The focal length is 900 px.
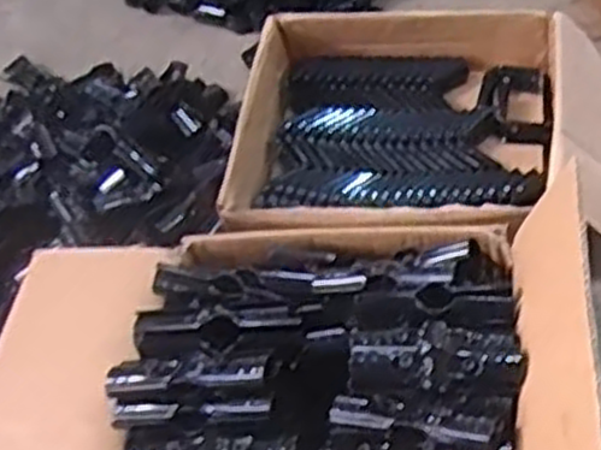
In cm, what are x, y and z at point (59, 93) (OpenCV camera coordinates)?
(-28.5, -16.2, 117.7)

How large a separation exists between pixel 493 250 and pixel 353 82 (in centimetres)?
33.2

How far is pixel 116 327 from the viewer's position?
0.81 metres

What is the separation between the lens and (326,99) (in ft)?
3.49

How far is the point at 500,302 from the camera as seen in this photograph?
0.74m

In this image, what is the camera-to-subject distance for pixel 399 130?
39.21 inches

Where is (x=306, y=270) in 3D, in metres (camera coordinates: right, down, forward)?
(0.009, 0.041, 0.853)

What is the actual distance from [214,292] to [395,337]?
17.3 centimetres

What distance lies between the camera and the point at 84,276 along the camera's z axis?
2.807 feet

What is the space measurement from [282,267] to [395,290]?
14.4 cm

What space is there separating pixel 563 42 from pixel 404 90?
201 mm

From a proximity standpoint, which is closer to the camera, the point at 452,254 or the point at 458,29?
the point at 452,254

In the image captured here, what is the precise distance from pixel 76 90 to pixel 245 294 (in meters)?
0.46

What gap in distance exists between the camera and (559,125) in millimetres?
859

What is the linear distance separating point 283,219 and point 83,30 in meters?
0.55

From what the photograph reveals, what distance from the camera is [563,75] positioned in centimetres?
87.8

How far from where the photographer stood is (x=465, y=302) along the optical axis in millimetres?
737

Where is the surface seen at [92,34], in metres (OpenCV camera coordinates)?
(-0.270, -0.257, 1.277)

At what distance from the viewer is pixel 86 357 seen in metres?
0.81
